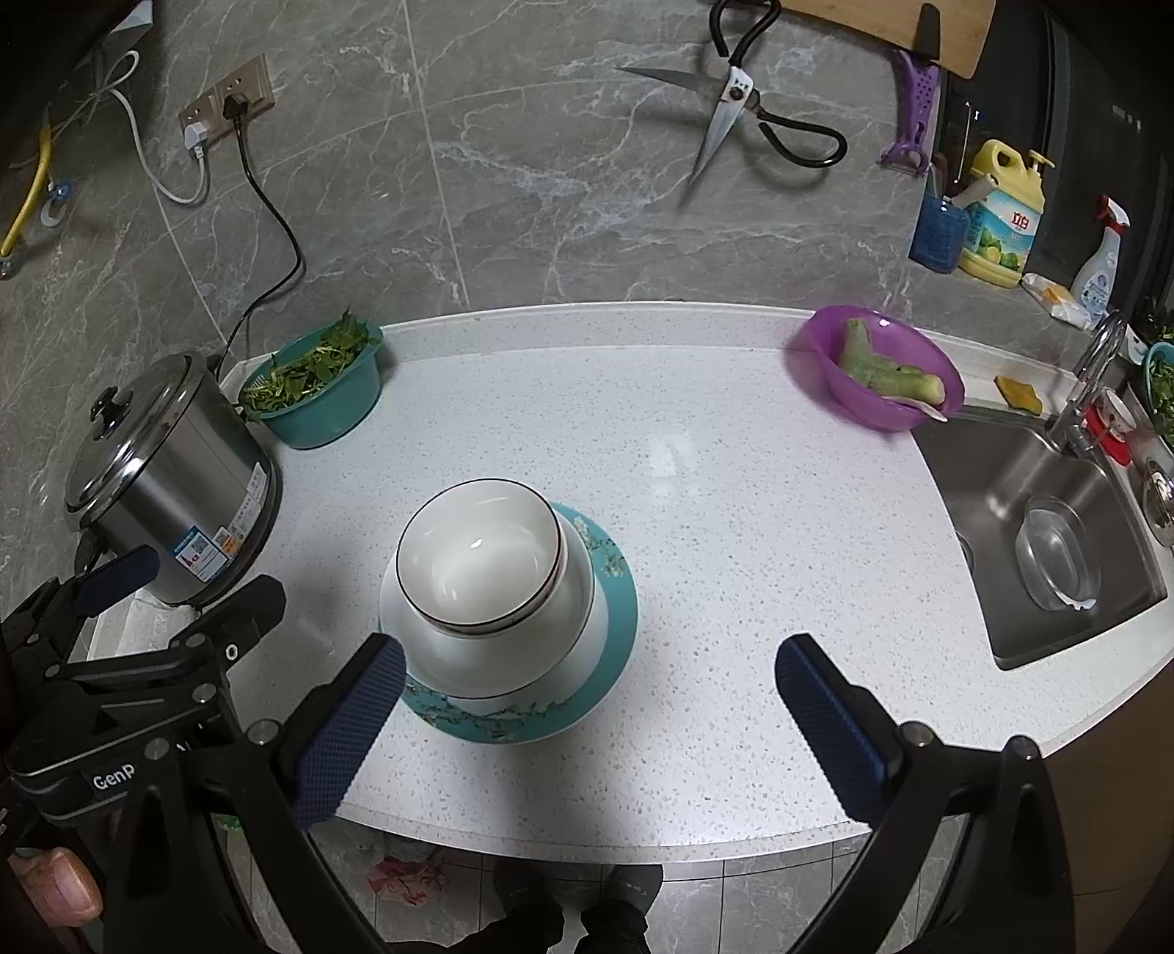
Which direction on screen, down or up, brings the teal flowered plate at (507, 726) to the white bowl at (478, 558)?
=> Up
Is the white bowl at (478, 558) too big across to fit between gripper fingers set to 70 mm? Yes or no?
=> Yes
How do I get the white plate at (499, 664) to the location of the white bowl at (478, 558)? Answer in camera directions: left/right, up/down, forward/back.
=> Left by 23 mm / up by 58 mm / forward by 53 mm
